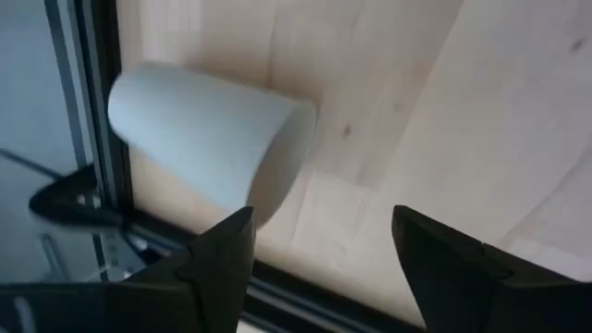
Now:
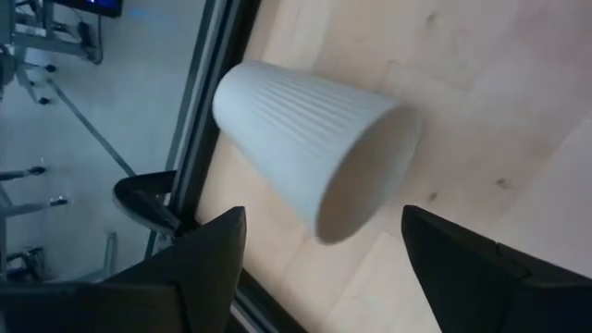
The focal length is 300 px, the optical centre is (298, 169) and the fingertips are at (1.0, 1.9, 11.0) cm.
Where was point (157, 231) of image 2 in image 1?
[100, 233]
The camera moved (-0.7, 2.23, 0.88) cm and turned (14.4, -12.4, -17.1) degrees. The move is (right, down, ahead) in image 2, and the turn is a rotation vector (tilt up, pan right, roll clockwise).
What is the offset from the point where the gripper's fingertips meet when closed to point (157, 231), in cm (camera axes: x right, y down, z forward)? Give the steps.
Match in image 1: (100, 233)
Lens distortion: small
Corrected for the turn = (100, 233) rotated by (-14.4, 12.4, 17.1) degrees = (154, 253)
Disparity in y = 253 - 231 = 22 px
Pixels from centre = 253 - 169 = 84 px
Depth = (focal length * move down - pixels from centre * move ahead) / disparity = (300 * 2.23 - 84 * 0.88) / 22 = (669 - 73.92) / 22 = 595.08 / 22 = 27.0 cm
Right of the camera = (x - centre x) * depth / focal length = (157 - 298) * 27.0 / 300 = -12.7 cm
Down from the camera = (y - centre y) * depth / focal length = (231 - 169) * 27.0 / 300 = 5.6 cm
Offset = (right, down, depth) - fingertips = (-12.7, 5.6, 27.0) - (1.0, 1.9, 11.0) = (-13.7, 3.7, 16.0) cm
Would the fingertips close on that exact spot? no
